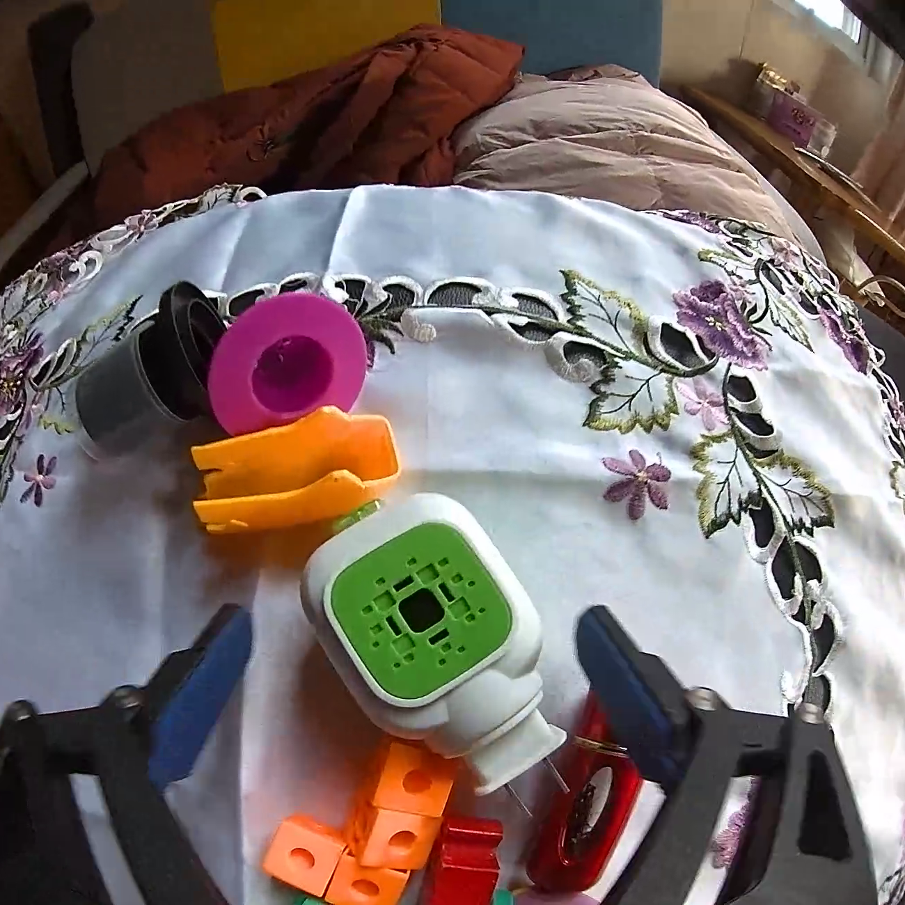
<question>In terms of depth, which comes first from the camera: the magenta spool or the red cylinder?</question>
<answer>red cylinder</answer>
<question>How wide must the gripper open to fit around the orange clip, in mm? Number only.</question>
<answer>32</answer>
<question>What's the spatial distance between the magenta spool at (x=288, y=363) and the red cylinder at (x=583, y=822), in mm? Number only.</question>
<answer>172</answer>
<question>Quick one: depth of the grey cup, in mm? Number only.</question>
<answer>122</answer>
